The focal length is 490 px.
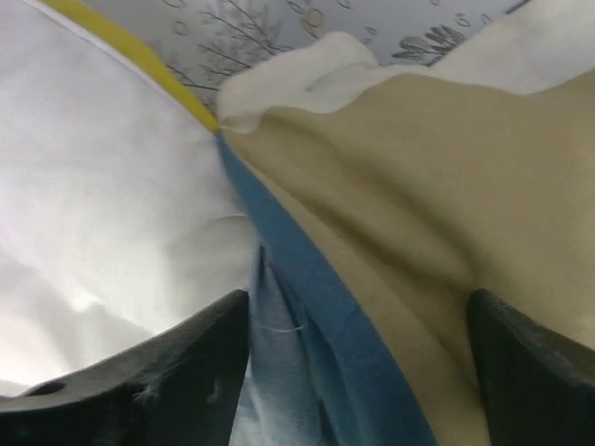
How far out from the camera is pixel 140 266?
0.551 ft

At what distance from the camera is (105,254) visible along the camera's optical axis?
0.172 meters

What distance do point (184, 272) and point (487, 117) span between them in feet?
0.365

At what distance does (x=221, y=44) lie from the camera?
9.08 inches

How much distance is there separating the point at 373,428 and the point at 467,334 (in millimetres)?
38

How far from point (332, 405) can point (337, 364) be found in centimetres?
1.1

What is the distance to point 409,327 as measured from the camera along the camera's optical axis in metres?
0.130

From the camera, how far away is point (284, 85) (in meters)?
0.175

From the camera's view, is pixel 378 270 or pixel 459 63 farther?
pixel 459 63

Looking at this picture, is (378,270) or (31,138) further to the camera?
(31,138)

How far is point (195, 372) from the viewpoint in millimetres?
100

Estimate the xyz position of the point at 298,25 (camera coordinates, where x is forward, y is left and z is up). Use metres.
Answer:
(0.221, -0.001, 0.089)

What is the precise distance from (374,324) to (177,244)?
0.071 metres

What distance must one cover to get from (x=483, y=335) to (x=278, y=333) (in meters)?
0.055

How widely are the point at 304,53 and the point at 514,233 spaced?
105 millimetres

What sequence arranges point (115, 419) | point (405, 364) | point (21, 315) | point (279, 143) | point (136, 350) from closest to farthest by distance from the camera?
point (115, 419), point (136, 350), point (405, 364), point (279, 143), point (21, 315)

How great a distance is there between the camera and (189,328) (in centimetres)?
11.1

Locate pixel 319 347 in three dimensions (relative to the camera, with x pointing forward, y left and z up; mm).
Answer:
(129, -6, -34)

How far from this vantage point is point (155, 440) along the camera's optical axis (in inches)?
3.23

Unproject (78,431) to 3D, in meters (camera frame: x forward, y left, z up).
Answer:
(0.062, 0.026, -0.025)

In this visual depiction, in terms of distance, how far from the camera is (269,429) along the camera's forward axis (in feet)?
0.454

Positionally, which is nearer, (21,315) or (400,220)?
(400,220)

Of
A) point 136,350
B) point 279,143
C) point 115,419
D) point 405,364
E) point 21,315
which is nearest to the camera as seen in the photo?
point 115,419
